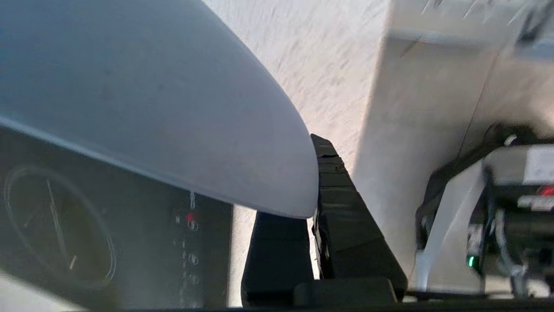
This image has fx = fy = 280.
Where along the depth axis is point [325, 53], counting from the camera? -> Estimated at 17.5 centimeters.
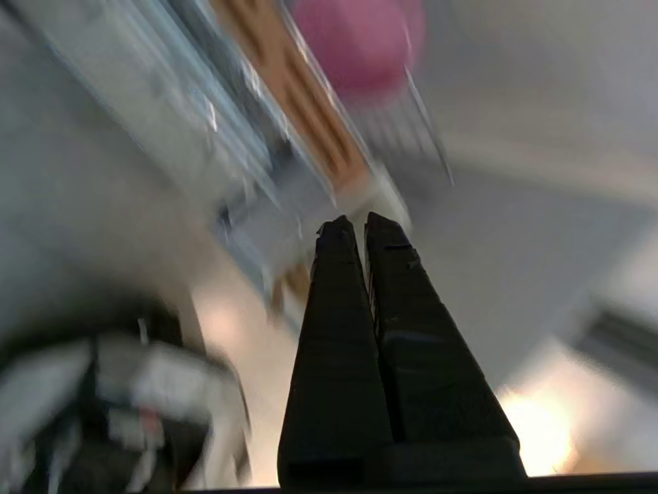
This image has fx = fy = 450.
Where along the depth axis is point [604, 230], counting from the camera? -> Estimated at 38.0 centimeters.
